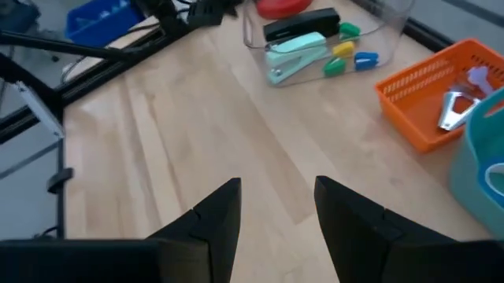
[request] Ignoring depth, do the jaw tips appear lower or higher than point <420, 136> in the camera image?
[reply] lower
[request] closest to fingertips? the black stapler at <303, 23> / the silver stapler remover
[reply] the silver stapler remover
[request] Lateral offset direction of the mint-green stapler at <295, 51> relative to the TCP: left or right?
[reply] right
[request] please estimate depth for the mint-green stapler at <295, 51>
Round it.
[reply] approx. 0.45 m
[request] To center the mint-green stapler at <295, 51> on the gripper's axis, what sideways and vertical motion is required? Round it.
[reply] right by 0.06 m and up by 0.05 m
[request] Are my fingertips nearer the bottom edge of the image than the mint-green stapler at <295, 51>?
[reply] yes
